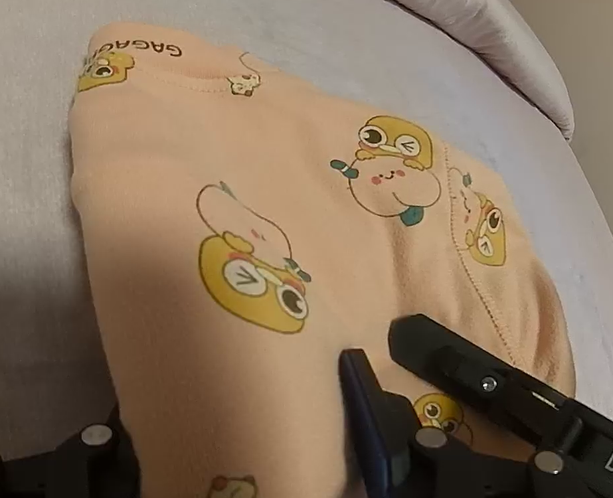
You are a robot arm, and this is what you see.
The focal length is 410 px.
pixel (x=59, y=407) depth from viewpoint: 8.2cm.
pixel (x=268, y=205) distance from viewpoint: 13.0cm.
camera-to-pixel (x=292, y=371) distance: 8.7cm.
